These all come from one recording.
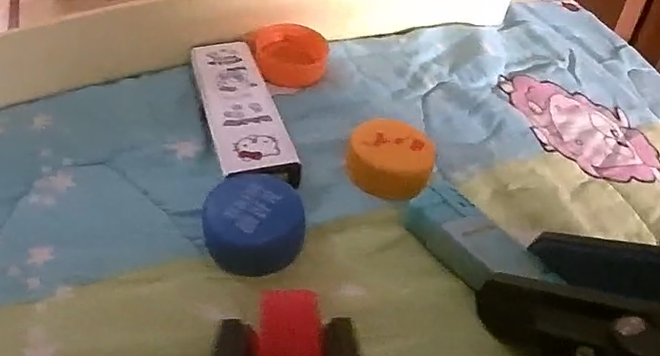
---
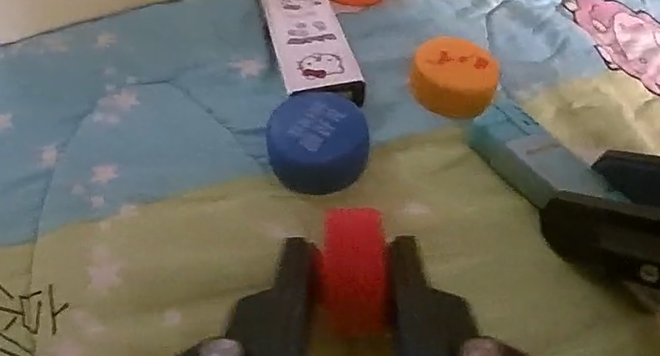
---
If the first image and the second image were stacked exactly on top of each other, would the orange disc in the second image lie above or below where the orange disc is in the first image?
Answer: above
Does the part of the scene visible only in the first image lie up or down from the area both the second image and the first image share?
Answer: up
